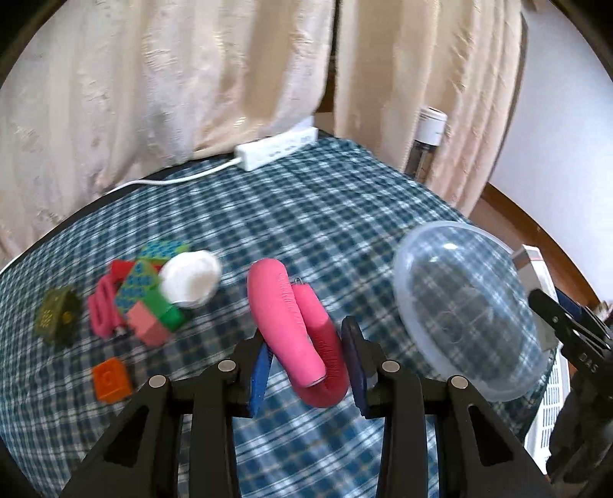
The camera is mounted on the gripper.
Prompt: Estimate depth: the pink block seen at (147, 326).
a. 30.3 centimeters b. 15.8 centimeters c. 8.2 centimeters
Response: b. 15.8 centimeters

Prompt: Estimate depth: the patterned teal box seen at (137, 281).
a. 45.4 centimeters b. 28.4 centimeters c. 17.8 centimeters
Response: c. 17.8 centimeters

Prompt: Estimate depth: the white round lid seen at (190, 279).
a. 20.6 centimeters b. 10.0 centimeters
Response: a. 20.6 centimeters

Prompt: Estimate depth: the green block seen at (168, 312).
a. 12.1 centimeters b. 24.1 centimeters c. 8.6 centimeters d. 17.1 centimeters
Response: d. 17.1 centimeters

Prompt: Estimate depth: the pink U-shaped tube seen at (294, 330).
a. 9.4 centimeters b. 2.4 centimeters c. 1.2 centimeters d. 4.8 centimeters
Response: a. 9.4 centimeters

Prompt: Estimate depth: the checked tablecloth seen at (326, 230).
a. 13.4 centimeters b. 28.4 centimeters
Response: b. 28.4 centimeters

